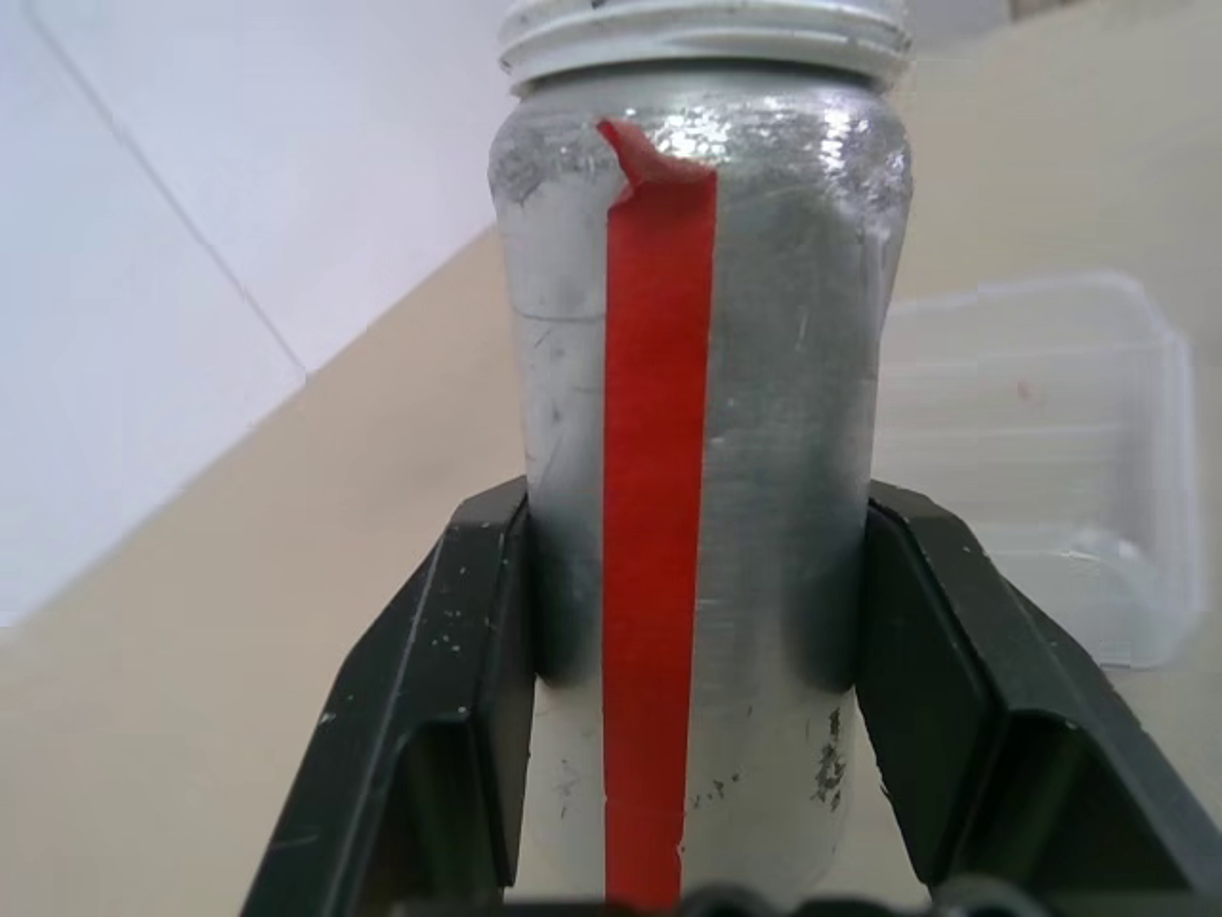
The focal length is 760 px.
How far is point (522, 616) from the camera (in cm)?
8.1
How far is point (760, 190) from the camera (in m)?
0.063
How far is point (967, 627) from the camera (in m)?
0.063
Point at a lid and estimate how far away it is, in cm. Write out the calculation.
Position in the image: (548, 37)
Opposite edges: (501, 45), (907, 45)
Apparent size = 907 − 501 = 406 px
Real size ≈ 3.7 cm
Distance from the camera = focal length × real size ÷ apparent size = 760 × 3.7 ÷ 406 = 6.9 cm
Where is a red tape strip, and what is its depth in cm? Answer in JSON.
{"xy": [663, 220], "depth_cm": 6.2}
